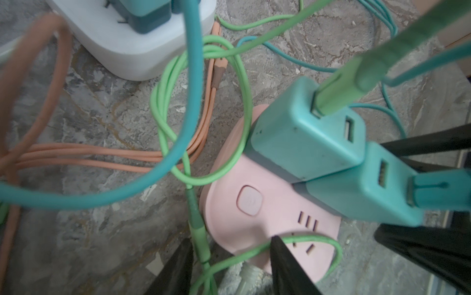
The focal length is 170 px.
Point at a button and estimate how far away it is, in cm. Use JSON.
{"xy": [249, 200], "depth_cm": 9.9}
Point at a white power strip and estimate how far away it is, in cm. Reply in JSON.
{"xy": [135, 55], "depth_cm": 9.9}
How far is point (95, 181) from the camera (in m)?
0.105
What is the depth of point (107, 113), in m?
0.114
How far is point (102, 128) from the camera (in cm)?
11.1
